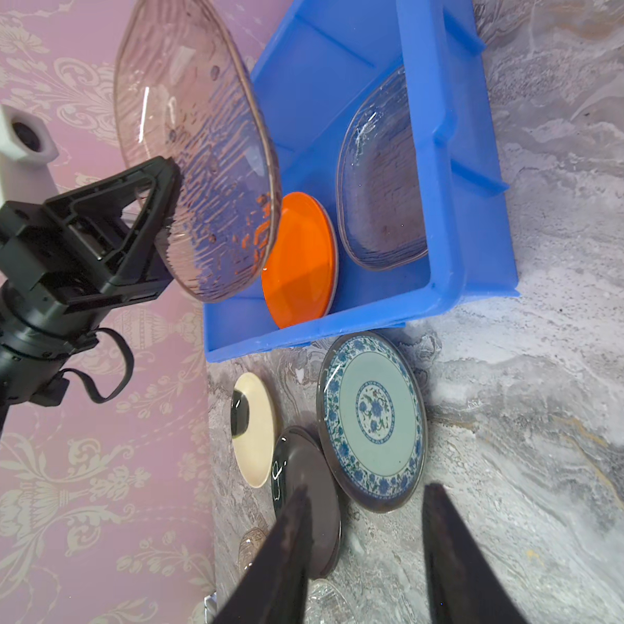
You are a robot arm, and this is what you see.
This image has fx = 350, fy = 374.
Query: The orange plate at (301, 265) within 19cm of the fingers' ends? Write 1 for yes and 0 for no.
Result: 0
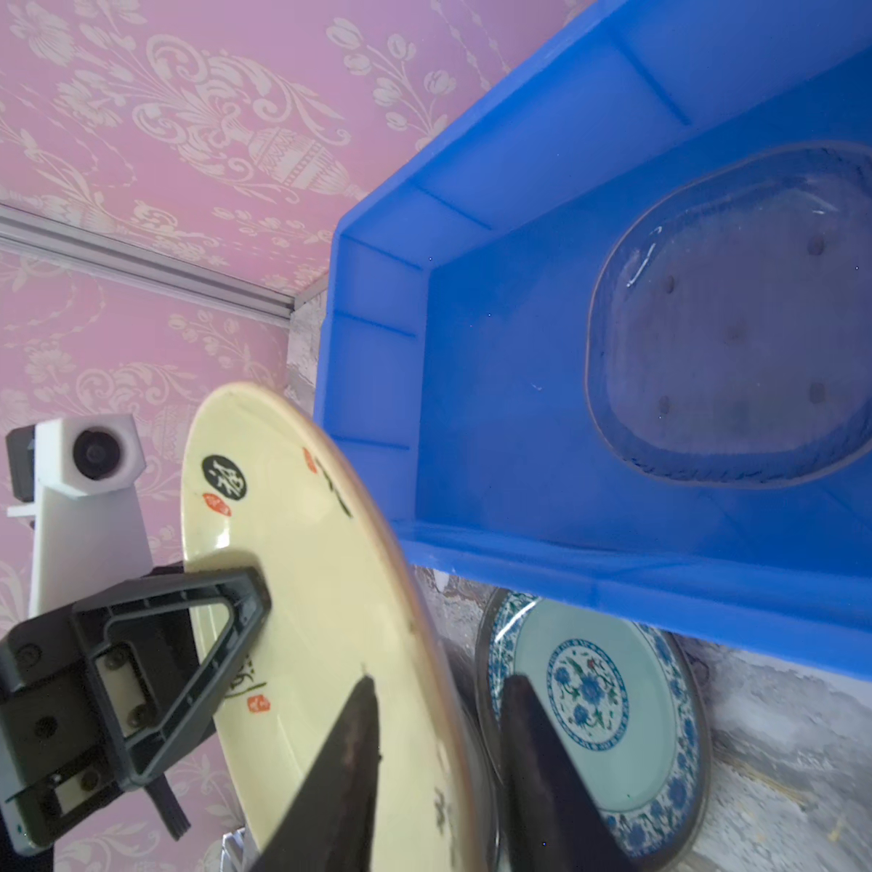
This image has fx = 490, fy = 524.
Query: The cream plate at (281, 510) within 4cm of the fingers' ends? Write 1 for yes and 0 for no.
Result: 0
